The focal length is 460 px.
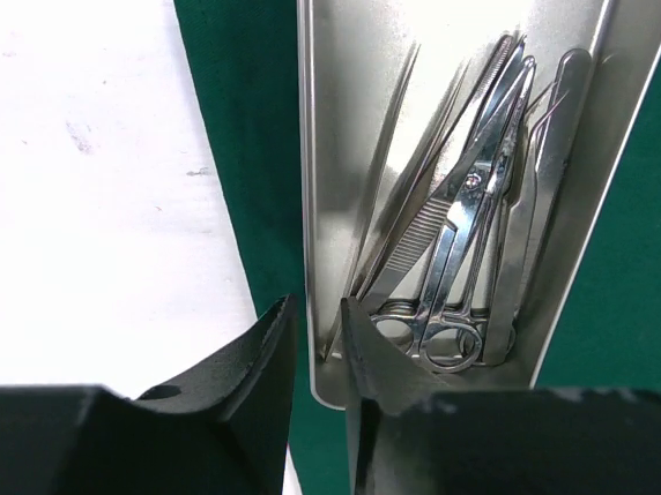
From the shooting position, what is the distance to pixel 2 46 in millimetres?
141

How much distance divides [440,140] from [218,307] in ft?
0.376

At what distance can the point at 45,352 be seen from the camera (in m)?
0.216

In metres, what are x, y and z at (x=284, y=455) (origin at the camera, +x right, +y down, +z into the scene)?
(-0.013, 0.057, 0.124)

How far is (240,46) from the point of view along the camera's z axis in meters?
0.136

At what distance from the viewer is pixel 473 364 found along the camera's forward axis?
0.197 meters

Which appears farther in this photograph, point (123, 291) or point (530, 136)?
point (123, 291)

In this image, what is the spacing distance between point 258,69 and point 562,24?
91 millimetres

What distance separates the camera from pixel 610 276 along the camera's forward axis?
17.9 cm

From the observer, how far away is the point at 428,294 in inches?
7.12

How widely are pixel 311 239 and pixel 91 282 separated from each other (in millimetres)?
97

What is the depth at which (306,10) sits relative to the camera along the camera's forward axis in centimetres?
13.1

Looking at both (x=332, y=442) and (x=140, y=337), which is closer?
(x=140, y=337)

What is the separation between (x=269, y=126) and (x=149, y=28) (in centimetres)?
4.5

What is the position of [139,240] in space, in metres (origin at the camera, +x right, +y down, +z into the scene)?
(-0.075, -0.003, 0.179)

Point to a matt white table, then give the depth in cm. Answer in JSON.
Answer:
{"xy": [73, 177], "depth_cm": 16.5}

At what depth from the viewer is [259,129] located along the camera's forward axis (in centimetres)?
15.0

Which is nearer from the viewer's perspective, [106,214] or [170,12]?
[170,12]
